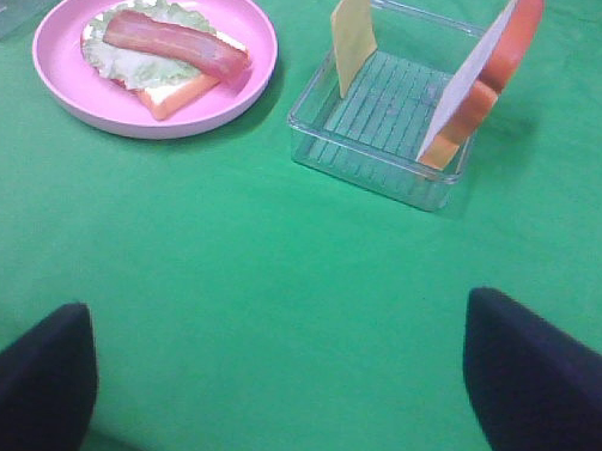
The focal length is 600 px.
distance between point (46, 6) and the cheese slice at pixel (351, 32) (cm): 29.7
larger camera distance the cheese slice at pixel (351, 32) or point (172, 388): cheese slice at pixel (351, 32)
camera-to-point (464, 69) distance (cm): 47.3
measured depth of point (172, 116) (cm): 48.2
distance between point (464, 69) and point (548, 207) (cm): 12.4
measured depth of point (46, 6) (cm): 55.6
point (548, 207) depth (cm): 47.2
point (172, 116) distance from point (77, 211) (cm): 11.4
